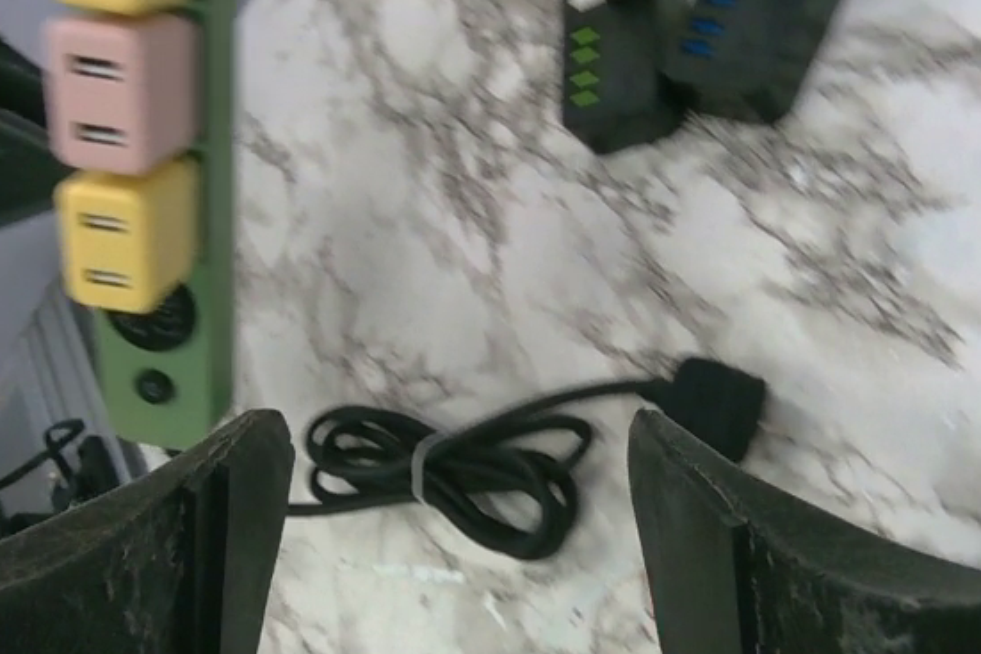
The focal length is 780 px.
[request] Is the green power strip nearer to the camera than the yellow plug at [130, 243], or the other way round? Reply in plain English.
[reply] Looking at the yellow plug at [130, 243] and the green power strip, what sits nearer the lens is the yellow plug.
[request] Distance from the yellow plug at [130, 243] to the green power strip at [161, 355]? Round it. Reply in plain English.
[reply] The straight-line distance between the green power strip at [161, 355] and the yellow plug at [130, 243] is 0.08 m.
